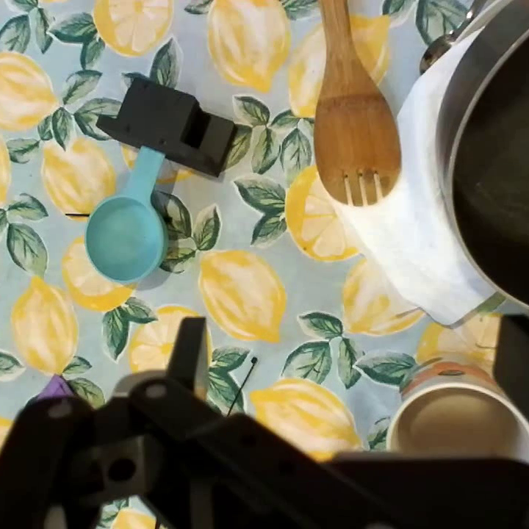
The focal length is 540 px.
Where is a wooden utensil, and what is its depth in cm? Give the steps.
Location: (355, 127)
Edges: (317, 103), (386, 103)
Span in the image = 386 - 317 = 69 px
Physical span ≈ 5.1 cm
Depth = focal length × physical span / span in the image = 540 × 5.1 / 69 = 39.9 cm
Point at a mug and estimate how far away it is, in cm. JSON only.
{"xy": [457, 419], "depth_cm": 37.6}
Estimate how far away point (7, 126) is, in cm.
50.2
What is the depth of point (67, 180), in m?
0.487
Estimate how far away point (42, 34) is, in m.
0.488
